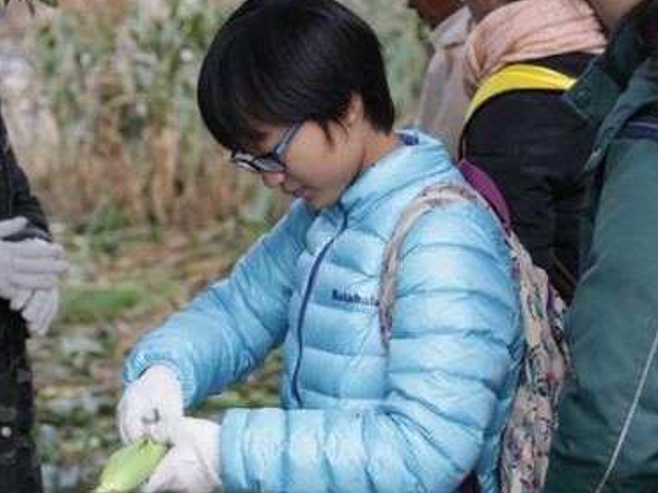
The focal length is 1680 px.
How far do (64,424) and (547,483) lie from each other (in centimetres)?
449

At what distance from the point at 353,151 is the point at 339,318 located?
223mm

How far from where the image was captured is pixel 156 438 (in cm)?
219

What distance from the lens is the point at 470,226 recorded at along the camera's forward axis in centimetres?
217

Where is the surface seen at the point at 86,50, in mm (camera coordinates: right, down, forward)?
(-1384, -1116, 9632)

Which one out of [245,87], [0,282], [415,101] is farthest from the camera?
[415,101]

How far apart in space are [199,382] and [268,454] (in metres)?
0.32

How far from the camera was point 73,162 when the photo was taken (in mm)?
9873

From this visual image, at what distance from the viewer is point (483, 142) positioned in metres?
3.06

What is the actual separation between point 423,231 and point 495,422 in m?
0.28

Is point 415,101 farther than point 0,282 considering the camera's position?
Yes

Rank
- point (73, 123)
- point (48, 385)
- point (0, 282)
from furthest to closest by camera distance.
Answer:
point (73, 123)
point (48, 385)
point (0, 282)

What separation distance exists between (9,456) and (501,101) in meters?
1.11

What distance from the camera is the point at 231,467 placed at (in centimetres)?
209

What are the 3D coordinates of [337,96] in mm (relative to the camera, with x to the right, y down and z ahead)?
(12, -196, 2207)

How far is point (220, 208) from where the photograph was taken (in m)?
9.61

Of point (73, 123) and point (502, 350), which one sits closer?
point (502, 350)

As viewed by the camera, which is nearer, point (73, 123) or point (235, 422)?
point (235, 422)

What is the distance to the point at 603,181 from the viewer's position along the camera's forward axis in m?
1.99

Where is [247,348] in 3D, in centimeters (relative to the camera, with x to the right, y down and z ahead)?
(-12, 15, 247)

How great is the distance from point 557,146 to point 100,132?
694 cm

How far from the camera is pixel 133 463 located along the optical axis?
7.04 feet

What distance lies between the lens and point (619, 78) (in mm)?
2138
